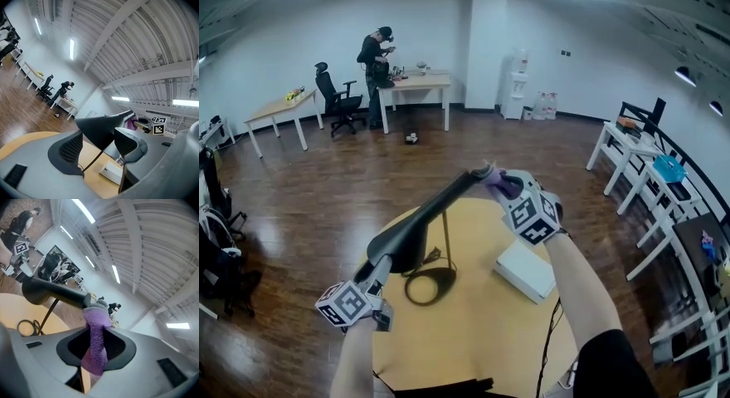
(1) distance from pixel (x=130, y=262) to pixel (x=119, y=313)?
1. 18.2 ft
2. 8.6 ft
Solution: 2
(2) I'd like the distance from the camera to pixel (x=106, y=292).
1. 2.8 ft
2. 6.1 ft
3. 13.2 ft
4. 1.3 ft
Solution: 3
(3) camera to pixel (x=69, y=283) distance pls
1. 18.7 ft
2. 12.7 ft
3. 27.5 ft
Solution: 2
(4) How far does the camera sit from pixel (x=124, y=245)?
1. 2.7 ft
2. 5.0 ft
3. 1.4 ft
Solution: 2
(5) Range to pixel (x=107, y=243)?
1. 2.1 ft
2. 3.7 ft
3. 6.6 ft
4. 1.2 ft
Solution: 3
